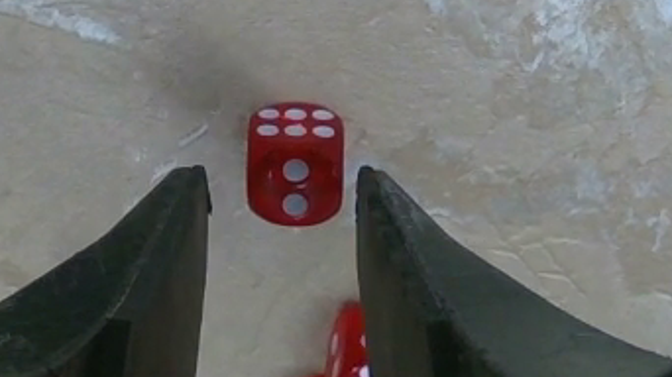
open gripper how much for the red die @ 297,132? [inches] Leave out the unit. Answer: 0.6
How far off is the red die @ 297,132 from whoever took this picture? [inches] Leave out the unit. Answer: 5.9
